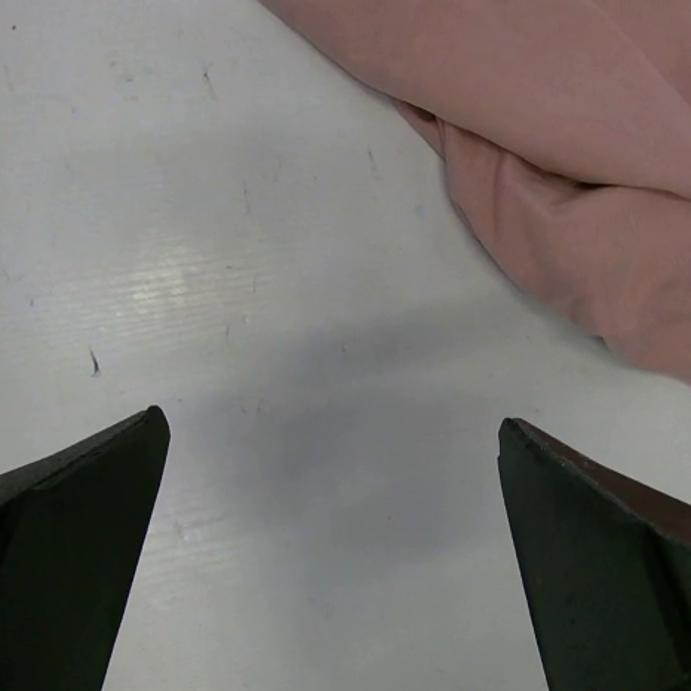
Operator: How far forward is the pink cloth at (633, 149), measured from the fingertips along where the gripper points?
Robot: 164 mm.
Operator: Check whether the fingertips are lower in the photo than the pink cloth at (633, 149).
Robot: Yes.
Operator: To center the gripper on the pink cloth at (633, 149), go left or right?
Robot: Right.
